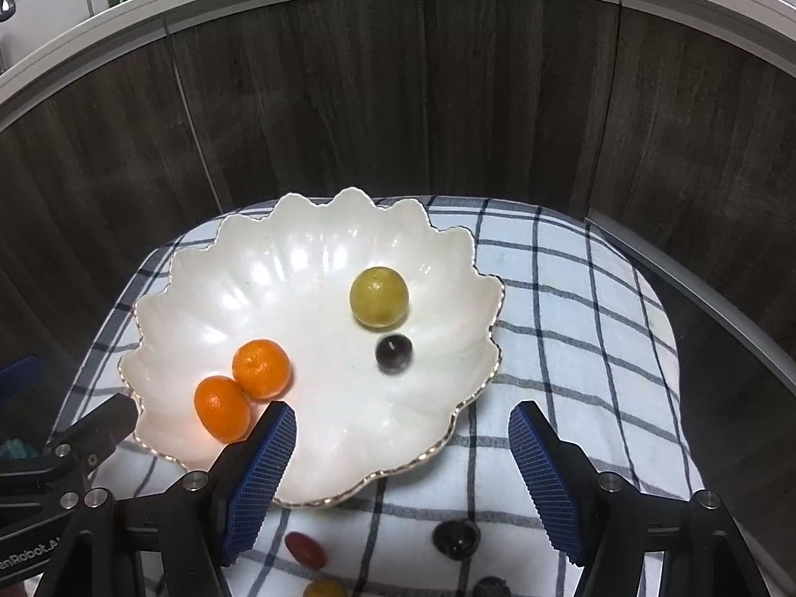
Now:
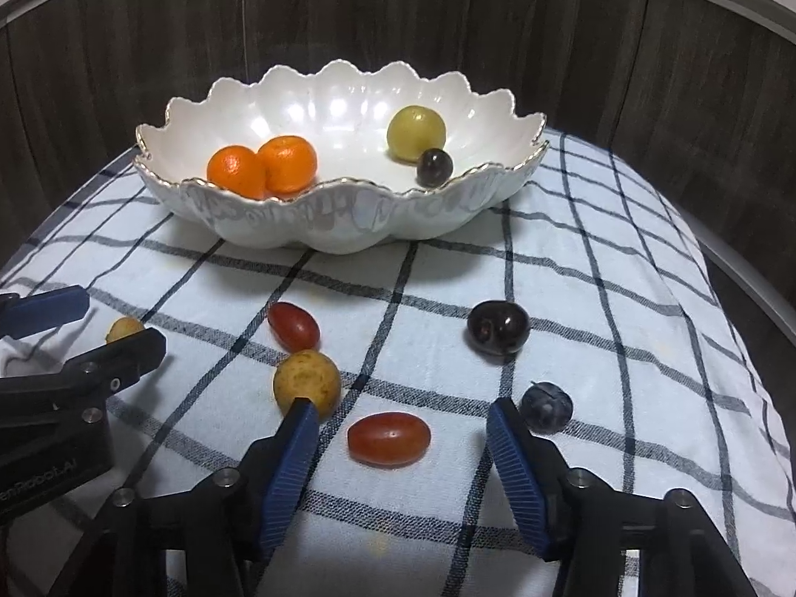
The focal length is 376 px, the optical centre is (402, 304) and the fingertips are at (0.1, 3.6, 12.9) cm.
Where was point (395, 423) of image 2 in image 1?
out of view
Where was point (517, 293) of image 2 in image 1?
[478, 487]
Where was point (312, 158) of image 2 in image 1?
[285, 366]
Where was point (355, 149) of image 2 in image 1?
[323, 312]
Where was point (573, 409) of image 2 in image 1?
[510, 594]
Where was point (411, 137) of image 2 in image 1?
[372, 310]
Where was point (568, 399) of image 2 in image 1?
[506, 590]
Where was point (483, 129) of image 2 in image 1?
[445, 283]
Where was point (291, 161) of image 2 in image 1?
[265, 380]
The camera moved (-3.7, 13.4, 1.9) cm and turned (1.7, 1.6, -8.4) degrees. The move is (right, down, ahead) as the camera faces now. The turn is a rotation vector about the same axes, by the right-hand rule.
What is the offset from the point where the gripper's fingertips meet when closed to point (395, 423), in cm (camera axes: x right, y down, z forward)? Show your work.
Same point in image 1: out of view, so can't triangulate
Depth ≈ 12.5 cm
Right of the camera = (x − centre x) × depth / focal length = (395 − 402) × 12.5 / 376 = -0.2 cm
Down from the camera = (y − centre y) × depth / focal length = (423 − 304) × 12.5 / 376 = 4.0 cm
From the fingertips = (right, down, depth) − fingertips = (-0.2, 4.0, 12.5) − (0.1, 3.6, 12.9) = (-0.3, 0.4, -0.4) cm
If I closed now, would that point be between the fingertips? yes
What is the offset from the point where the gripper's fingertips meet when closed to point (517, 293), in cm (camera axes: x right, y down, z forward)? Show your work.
Same point in image 1: (478, 487)
Lens distortion: too large to triangulate
Depth ≈ 19.5 cm
Right of the camera ≈ 6.2 cm
Down from the camera ≈ -0.6 cm
From the fingertips = (right, down, depth) − fingertips = (6.2, -0.6, 19.5) − (0.1, 3.6, 12.9) = (6.1, -4.2, 6.6) cm
If I closed now, would that point be between the fingertips? no
